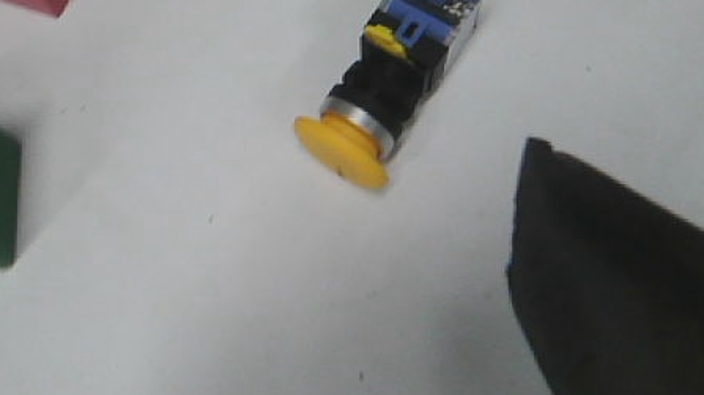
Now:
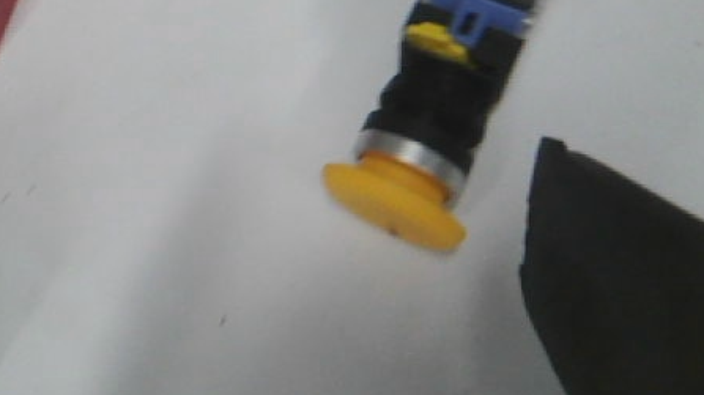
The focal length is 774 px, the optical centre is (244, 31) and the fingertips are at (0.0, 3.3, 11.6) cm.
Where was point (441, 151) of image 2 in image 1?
[378, 118]
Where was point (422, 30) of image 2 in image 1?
[375, 30]
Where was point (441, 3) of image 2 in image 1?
[393, 13]
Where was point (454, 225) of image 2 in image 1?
[382, 174]
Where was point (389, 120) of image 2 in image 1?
[347, 92]
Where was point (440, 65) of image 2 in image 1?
[387, 57]
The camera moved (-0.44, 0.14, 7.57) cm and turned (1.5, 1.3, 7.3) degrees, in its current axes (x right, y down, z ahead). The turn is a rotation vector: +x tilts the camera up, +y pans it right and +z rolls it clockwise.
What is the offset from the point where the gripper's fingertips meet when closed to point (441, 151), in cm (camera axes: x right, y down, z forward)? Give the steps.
In image 1: (378, 118)
Lens distortion: small
With the camera's turn undone = (378, 118) rotated by (-1.5, -1.3, -7.3) degrees = (372, 122)
Disparity in x = 372 − 441 = -69 px
Pixels from centre = 372 − 244 = 128 px
Depth = (focal length × move right − pixels from centre × move ahead) ÷ disparity = (774 × (-0.44) − 128 × 7.57) ÷ (-69) = (-340.56 − 968.96) ÷ (-69) = -1309.52 ÷ (-69) = 19.0 cm
Right of the camera = (x − centre x) × depth ÷ focal length = (441 − 244) × 19.0 ÷ 774 = 4.8 cm
Down from the camera = (y − centre y) × depth ÷ focal length = (151 − 31) × 19.0 ÷ 774 = 2.9 cm
From the fingertips = (right, down, depth) − fingertips = (4.8, 2.9, 19.0) − (0.0, 3.3, 11.6) = (4.8, -0.4, 7.4) cm
If I closed now, would that point be between the fingertips? no
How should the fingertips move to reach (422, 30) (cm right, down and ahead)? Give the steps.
In image 1: (375, 30)
Lens distortion: small
With the camera's turn undone = (375, 30) rotated by (-1.5, -1.3, -7.3) degrees = (357, 35)
Disparity in x = 357 − 422 = -65 px
Pixels from centre = 357 − 244 = 113 px
Depth = (focal length × move right − pixels from centre × move ahead) ÷ disparity = (774 × (-0.44) − 113 × 7.57) ÷ (-65) = (-340.56 − 855.41) ÷ (-65) = -1195.97 ÷ (-65) = 18.4 cm
Right of the camera = (x − centre x) × depth ÷ focal length = (422 − 244) × 18.4 ÷ 774 = 4.2 cm
Down from the camera = (y − centre y) × depth ÷ focal length = (30 − 31) × 18.4 ÷ 774 = 0.0 cm
From the fingertips = (right, down, depth) − fingertips = (4.2, 0.0, 18.4) − (0.0, 3.3, 11.6) = (4.2, -3.3, 6.8) cm
If I closed now, would that point be between the fingertips? no
